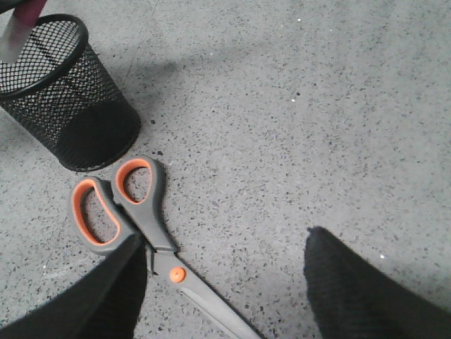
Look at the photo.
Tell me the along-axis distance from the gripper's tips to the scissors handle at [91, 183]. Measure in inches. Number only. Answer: 6.2
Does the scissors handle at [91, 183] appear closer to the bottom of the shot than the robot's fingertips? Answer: no
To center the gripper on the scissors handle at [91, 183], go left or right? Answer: left
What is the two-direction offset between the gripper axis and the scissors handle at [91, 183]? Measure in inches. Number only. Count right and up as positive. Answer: [-4.2, -1.7]
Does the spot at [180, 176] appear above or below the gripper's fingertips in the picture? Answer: above
